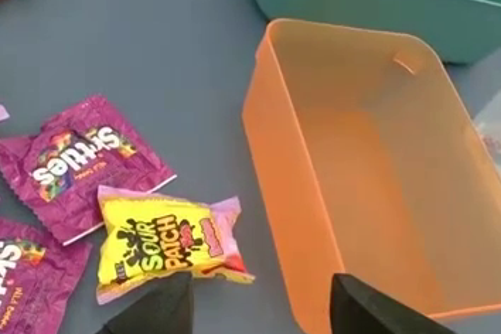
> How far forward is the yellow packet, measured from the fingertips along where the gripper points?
4 in
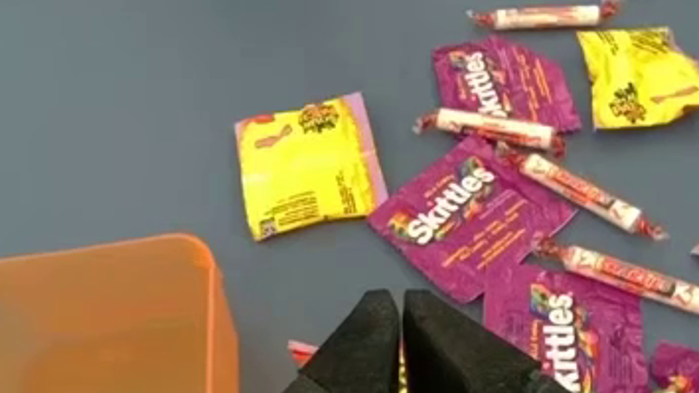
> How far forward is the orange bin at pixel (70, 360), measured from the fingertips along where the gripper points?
7 in
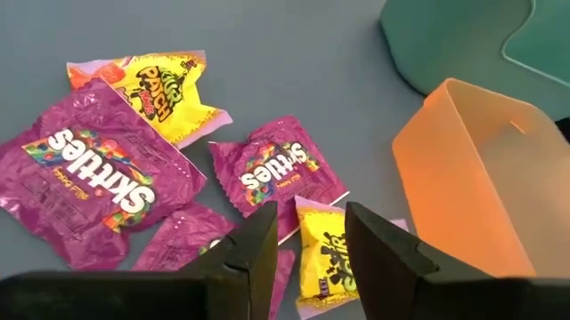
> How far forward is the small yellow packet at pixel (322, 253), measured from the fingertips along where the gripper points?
1 in
